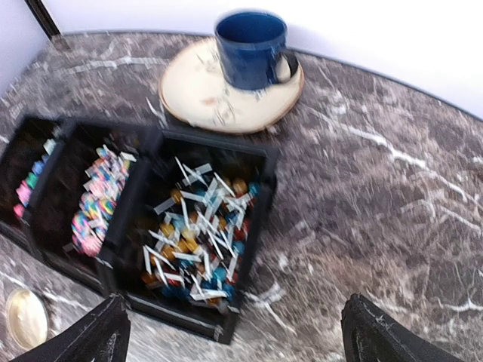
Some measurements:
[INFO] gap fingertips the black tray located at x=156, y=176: 18 cm
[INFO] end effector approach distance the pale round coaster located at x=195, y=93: 31 cm
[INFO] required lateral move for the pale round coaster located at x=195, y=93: Left
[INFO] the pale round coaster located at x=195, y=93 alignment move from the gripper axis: Left: 6 cm / up: 5 cm
